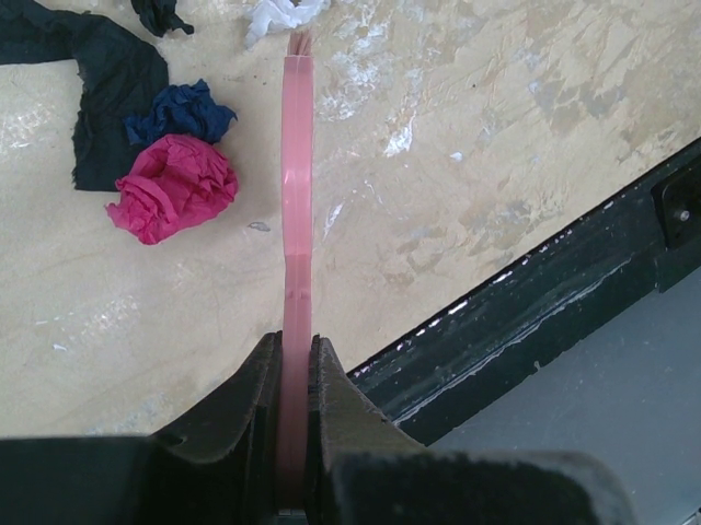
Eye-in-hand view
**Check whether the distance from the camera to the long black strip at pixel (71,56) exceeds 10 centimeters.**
yes

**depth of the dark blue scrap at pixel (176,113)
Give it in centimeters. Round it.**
about 25 centimeters

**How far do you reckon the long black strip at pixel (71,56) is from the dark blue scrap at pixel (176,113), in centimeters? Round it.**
about 6 centimeters

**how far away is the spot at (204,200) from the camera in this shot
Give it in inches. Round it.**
about 10 inches

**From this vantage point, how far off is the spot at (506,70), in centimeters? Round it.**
about 34 centimeters

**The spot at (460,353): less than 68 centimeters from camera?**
yes

